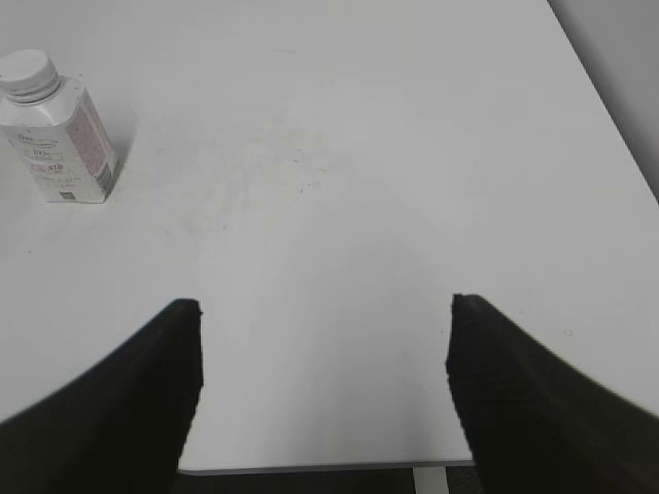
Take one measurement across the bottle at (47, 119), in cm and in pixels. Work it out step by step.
True size ≈ 13.0 cm
Opposite edges: (16, 52), (86, 203)
Size in pixels = √((86 - 16)² + (203 - 52)²) = 166 px
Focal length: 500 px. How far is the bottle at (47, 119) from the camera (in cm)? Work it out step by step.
Distance = focal length · true size / size in pixels = 500 · 13.0 / 166 = 39.2 cm
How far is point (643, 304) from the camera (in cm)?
38.5
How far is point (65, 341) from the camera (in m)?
0.368
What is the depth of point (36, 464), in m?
0.061
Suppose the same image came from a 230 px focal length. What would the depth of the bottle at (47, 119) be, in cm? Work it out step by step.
Distance = focal length · true size / size in pixels = 230 · 13.0 / 166 = 18.0 cm
